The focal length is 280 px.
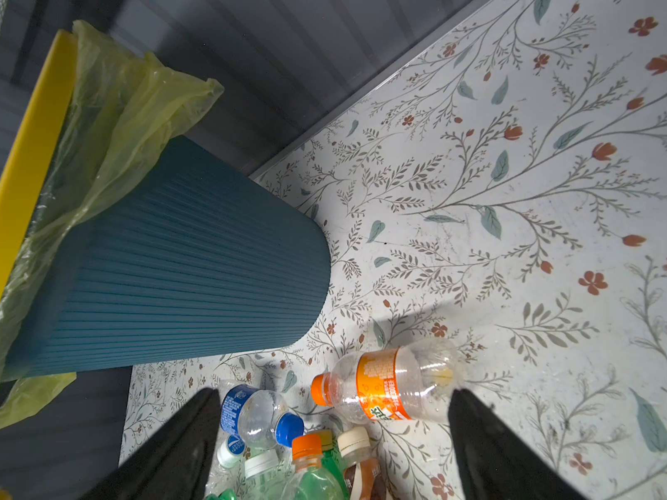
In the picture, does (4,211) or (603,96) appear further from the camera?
(603,96)

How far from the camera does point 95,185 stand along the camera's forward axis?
0.160 metres

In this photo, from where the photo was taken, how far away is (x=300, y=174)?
1.557 ft

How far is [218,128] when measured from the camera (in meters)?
0.499

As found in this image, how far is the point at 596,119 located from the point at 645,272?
0.418 ft

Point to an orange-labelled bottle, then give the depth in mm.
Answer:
(382,386), 247 mm

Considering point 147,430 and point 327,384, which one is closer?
point 327,384

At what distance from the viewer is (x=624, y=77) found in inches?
9.26

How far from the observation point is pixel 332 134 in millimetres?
448

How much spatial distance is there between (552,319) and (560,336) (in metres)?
0.012

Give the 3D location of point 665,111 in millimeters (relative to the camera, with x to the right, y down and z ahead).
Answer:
(259, -101, 216)

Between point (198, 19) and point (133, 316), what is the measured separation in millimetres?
347

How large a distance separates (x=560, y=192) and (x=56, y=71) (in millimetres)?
371

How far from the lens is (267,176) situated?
1.754 ft

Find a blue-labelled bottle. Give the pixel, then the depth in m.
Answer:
(252, 416), 0.351 m

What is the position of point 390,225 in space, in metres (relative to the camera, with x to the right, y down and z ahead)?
(0.070, -0.029, 0.345)

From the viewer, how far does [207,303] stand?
0.249 metres

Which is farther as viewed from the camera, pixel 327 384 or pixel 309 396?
pixel 309 396

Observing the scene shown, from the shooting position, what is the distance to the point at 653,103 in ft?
0.724
